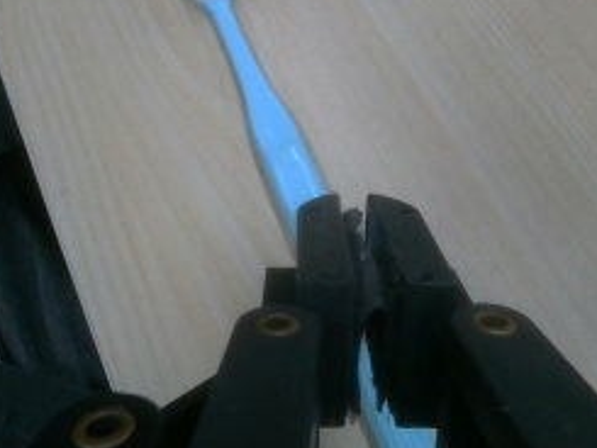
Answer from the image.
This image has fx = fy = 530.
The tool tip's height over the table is 0.030 m.
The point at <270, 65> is 0.000 m above the table.
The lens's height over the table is 0.138 m.
